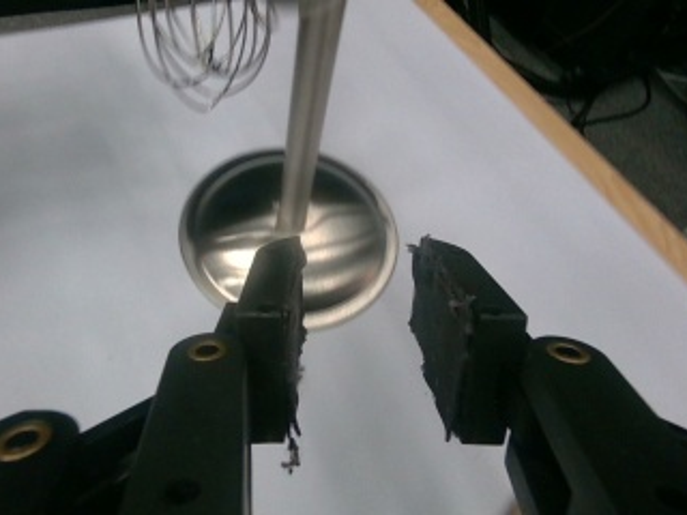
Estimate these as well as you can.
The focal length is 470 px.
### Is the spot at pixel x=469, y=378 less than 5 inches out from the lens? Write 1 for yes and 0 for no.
1

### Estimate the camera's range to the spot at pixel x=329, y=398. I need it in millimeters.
266 millimeters

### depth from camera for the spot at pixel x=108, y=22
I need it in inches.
15.7 inches

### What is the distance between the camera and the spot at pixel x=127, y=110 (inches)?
13.8 inches

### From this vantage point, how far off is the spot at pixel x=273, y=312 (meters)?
0.076 meters

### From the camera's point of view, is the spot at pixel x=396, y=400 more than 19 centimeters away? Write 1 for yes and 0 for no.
1

